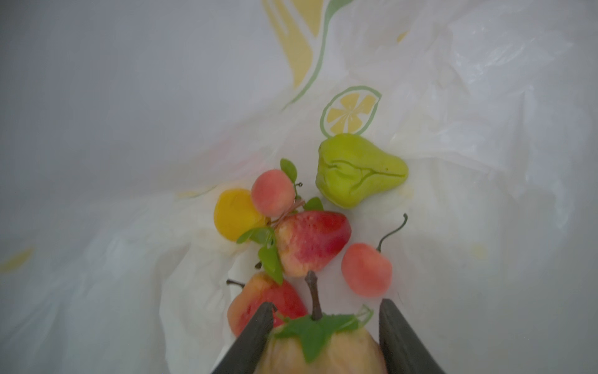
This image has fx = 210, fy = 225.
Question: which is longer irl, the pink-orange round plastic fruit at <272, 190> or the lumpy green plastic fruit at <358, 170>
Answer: lumpy green plastic fruit

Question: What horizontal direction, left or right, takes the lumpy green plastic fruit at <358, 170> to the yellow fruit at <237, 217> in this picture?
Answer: left

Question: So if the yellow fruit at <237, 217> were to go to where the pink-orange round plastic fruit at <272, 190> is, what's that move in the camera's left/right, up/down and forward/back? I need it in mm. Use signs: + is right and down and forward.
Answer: (+35, -23, -22)

